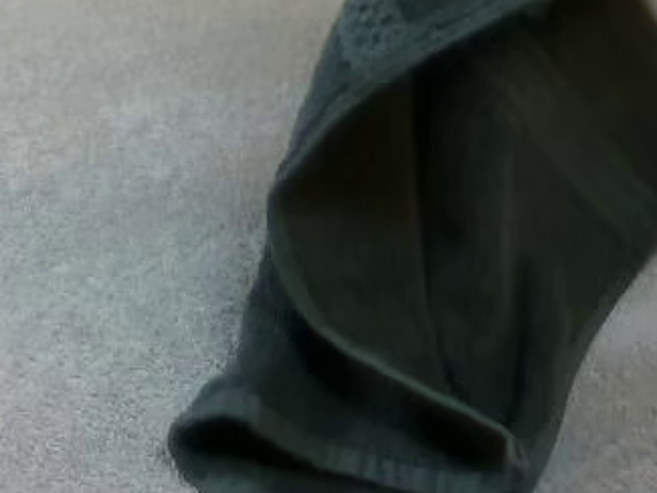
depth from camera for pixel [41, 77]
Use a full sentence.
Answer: Pixel [41, 77] is at a depth of 61.8 cm.
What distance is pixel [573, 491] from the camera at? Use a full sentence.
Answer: Pixel [573, 491] sits 45.8 cm from the camera.
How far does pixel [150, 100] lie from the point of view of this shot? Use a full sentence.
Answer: The distance from the camera to pixel [150, 100] is 61.7 cm.
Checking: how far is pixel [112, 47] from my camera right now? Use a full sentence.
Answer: Relative to the camera, pixel [112, 47] sits at a depth of 64.6 cm.
